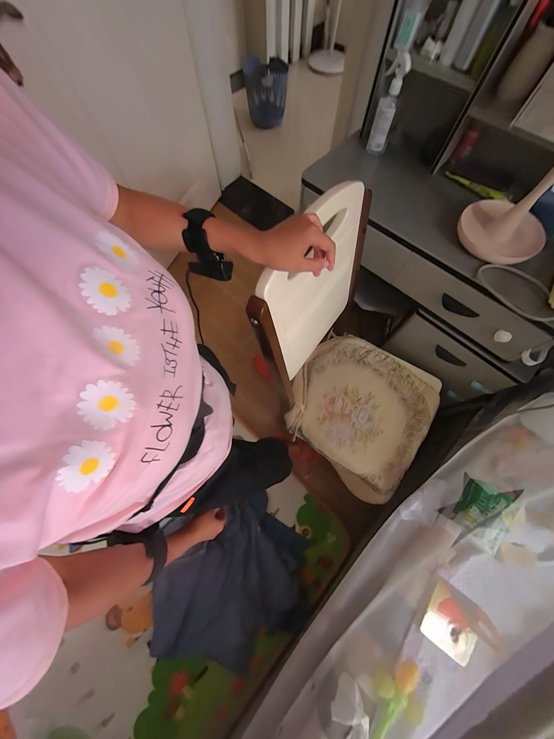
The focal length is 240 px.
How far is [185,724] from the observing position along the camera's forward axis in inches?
33.33

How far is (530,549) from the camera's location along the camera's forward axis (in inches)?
24.31

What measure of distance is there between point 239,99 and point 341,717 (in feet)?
10.567

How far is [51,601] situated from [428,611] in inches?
30.33

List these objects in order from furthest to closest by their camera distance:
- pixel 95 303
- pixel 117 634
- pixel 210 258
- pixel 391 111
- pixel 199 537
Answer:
pixel 117 634 → pixel 391 111 → pixel 199 537 → pixel 210 258 → pixel 95 303

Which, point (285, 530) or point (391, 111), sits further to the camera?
point (285, 530)

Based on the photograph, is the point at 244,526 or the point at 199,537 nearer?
the point at 199,537

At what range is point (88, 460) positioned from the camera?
155 millimetres

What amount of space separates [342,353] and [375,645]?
30.97 inches

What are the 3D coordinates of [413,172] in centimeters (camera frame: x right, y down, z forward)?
(41.6, -60.0, 73.0)

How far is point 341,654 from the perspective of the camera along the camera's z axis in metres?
0.589

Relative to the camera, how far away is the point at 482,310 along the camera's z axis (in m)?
0.609

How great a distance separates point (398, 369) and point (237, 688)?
4.127 ft

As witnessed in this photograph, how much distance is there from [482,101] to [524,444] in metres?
0.885

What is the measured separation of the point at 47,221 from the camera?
0.158 meters

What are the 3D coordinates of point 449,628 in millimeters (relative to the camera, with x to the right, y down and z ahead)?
(408, 611, 567)

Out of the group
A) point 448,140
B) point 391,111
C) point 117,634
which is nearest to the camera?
point 391,111

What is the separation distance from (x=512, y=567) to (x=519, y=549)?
0.051 meters

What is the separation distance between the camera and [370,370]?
868 mm

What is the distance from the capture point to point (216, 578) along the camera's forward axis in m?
0.986

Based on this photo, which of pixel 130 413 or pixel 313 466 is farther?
pixel 313 466

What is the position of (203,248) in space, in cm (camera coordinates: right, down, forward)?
(-11.2, -18.4, 36.6)

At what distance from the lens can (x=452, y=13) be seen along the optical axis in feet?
1.748
